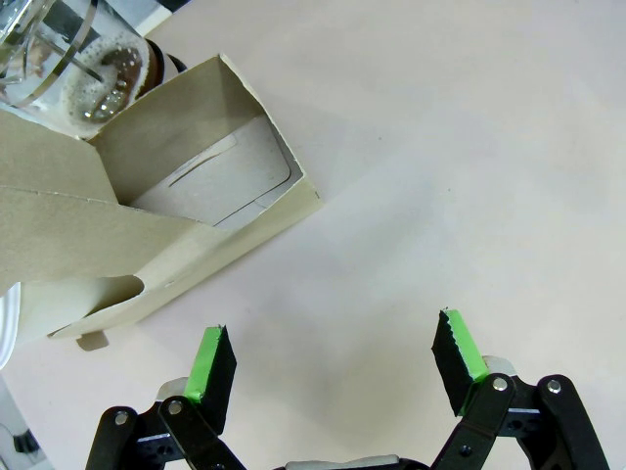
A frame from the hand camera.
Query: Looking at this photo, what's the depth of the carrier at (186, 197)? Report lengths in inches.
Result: 10.3 in.
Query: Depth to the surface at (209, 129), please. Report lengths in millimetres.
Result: 240 mm.
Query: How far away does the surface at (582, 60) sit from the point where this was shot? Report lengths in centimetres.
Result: 23.1 cm.
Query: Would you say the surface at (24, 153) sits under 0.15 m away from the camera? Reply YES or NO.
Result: YES.
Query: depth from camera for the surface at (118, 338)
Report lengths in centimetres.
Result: 25.9 cm.
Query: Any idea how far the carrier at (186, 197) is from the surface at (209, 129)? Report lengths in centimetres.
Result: 5.6 cm.
